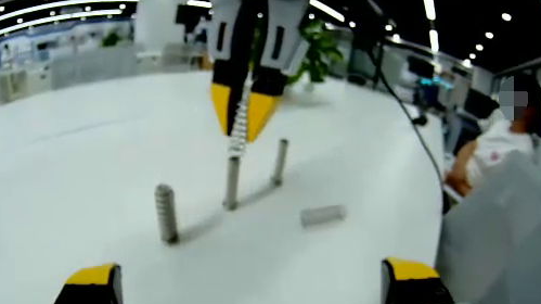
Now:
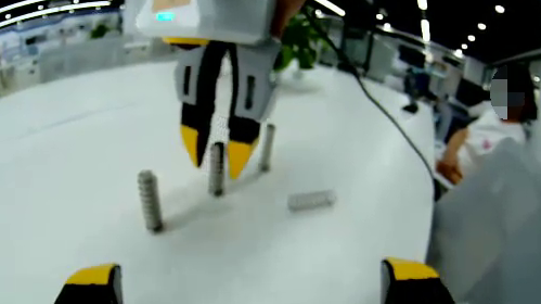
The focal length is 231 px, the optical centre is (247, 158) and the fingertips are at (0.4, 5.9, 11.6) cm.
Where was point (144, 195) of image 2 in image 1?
[161, 208]
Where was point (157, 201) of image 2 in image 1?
[173, 213]
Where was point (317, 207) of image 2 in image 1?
[328, 221]
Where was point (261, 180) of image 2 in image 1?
[274, 194]
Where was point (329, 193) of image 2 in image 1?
[340, 208]
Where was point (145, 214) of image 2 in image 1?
[161, 226]
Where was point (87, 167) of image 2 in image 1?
[101, 178]
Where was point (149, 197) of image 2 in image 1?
[165, 209]
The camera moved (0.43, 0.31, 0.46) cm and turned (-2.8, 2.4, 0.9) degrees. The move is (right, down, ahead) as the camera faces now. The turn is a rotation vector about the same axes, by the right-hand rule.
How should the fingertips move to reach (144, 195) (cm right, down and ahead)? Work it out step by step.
In image 1: (161, 208)
Lens distortion: small
With the camera's turn undone = (161, 208) rotated by (2.8, -2.4, -0.9) degrees = (151, 198)
Parallax in x = 151 - 144 = 7 px, too small to triangulate
Depth ≈ 15.9 cm
Right of the camera ≈ -7.7 cm
Down from the camera ≈ 2.8 cm
Offset = (right, down, depth) - fingertips = (-7.7, 2.8, 15.9) - (0.4, 5.9, 11.6) = (-8.1, -3.1, 4.3) cm
If I closed now, would that point be between the fingertips? no
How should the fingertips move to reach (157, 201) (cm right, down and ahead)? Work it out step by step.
In image 1: (173, 213)
Lens distortion: small
With the camera's turn undone = (173, 213) rotated by (2.8, -2.4, -0.9) degrees = (164, 203)
Parallax in x = 164 - 157 = 7 px, too small to triangulate
Depth ≈ 17.1 cm
Right of the camera ≈ -7.1 cm
Down from the camera ≈ 3.4 cm
Offset = (right, down, depth) - fingertips = (-7.1, 3.4, 17.1) - (0.4, 5.9, 11.6) = (-7.5, -2.5, 5.5) cm
If I closed now, would that point be between the fingertips? no
